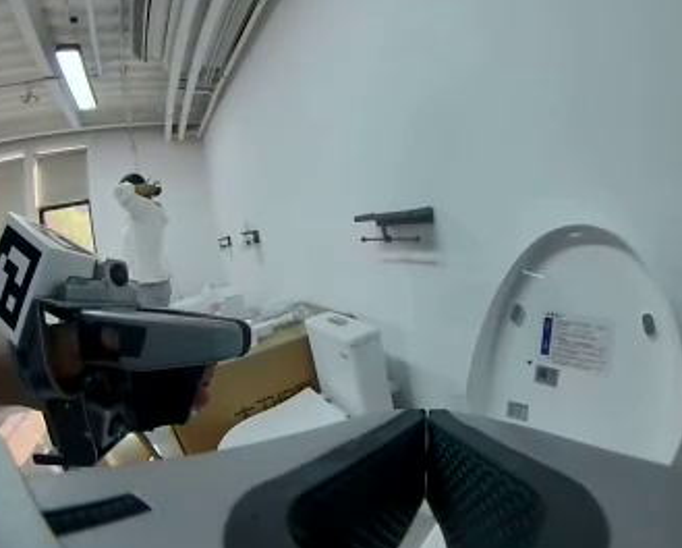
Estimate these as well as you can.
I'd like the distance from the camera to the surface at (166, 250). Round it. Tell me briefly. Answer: The surface at (166, 250) sits 432 cm from the camera.
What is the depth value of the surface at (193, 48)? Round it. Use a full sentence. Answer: The camera sees the surface at (193, 48) at a depth of 224 cm.
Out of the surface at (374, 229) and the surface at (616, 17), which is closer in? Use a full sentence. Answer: Of the surface at (374, 229) and the surface at (616, 17), nearest the camera position is the surface at (616, 17).
